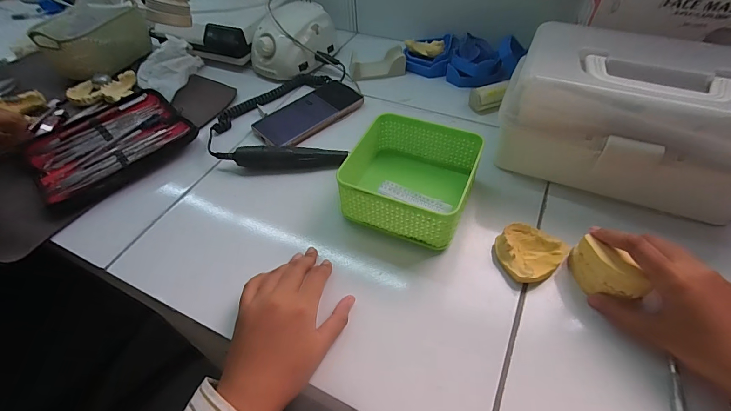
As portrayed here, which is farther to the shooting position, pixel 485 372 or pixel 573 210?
pixel 573 210

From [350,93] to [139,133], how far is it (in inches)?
12.17

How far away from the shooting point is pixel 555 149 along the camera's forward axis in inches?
15.33

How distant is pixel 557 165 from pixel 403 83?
0.283 m

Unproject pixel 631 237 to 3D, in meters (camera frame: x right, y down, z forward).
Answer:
(0.225, 0.027, 0.305)

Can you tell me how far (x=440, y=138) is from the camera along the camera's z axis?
0.428 meters

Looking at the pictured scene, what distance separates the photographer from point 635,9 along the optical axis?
1.298 ft

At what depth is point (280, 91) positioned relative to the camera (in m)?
0.576

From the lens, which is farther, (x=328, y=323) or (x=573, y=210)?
(x=573, y=210)

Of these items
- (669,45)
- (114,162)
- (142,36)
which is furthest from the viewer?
(142,36)

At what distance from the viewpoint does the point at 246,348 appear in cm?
28.6

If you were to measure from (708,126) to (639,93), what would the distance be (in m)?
0.068

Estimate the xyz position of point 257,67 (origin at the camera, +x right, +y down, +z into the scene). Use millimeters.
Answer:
(-183, -234, 609)

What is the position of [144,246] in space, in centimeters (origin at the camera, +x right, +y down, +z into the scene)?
(-25.7, 4.8, 41.7)

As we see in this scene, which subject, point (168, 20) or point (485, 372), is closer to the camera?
point (485, 372)

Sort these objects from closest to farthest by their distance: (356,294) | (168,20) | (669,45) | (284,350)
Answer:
1. (284,350)
2. (356,294)
3. (669,45)
4. (168,20)

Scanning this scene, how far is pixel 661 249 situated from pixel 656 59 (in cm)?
20.9

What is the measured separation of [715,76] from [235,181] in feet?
1.755

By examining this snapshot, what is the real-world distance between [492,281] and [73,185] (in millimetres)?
515

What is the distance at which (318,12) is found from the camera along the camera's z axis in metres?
0.596

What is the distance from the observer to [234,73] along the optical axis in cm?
63.7

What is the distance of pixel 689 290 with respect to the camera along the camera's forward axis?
0.273m

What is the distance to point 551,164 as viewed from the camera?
400 millimetres
